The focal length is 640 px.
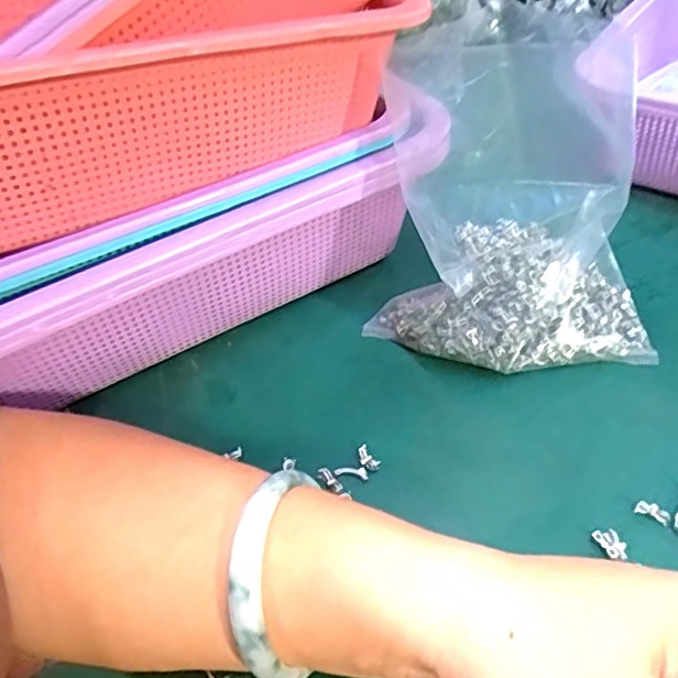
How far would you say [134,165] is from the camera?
303mm

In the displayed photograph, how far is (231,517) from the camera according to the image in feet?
0.69

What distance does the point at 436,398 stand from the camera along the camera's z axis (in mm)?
320

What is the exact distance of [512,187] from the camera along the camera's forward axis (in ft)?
1.14

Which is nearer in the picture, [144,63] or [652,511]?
[144,63]

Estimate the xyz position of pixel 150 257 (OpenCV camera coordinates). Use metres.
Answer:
(-0.081, -0.035, 0.272)

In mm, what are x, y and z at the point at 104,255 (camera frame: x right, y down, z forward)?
(-100, -35, 270)

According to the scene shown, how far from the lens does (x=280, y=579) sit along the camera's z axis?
0.19 meters

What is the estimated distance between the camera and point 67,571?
0.695ft

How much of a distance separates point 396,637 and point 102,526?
0.10m

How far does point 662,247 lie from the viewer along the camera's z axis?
1.271ft

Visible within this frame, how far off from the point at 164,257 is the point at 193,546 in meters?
0.12

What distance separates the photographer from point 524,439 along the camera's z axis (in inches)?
11.78

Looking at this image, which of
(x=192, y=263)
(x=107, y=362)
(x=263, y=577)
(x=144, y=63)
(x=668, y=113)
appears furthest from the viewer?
(x=668, y=113)

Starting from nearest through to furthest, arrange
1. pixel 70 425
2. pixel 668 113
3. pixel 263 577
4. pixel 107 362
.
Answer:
pixel 263 577, pixel 70 425, pixel 107 362, pixel 668 113

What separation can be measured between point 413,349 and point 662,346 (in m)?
0.13

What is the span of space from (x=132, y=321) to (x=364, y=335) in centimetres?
12.5

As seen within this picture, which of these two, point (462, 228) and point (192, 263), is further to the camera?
point (462, 228)

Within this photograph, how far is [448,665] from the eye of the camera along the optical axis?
16.9 centimetres

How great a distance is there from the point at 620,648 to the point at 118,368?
0.836 feet

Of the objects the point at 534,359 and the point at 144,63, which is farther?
the point at 534,359

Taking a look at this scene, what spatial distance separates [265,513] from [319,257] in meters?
0.18

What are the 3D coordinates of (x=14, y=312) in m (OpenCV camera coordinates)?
(-0.129, -0.011, 0.254)
